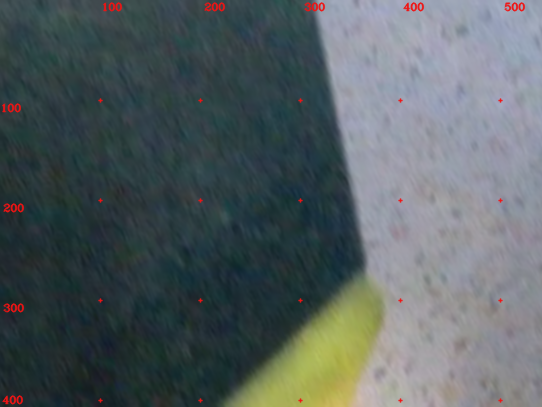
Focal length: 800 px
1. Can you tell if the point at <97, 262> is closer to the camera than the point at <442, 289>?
yes
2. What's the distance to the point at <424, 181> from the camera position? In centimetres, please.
27.4 cm
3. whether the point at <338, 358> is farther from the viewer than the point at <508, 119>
no
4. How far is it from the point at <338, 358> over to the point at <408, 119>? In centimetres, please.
24.3 cm
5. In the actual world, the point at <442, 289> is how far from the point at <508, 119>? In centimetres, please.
7.3 cm
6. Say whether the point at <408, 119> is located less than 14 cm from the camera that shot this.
no
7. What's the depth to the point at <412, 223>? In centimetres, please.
26.4 cm
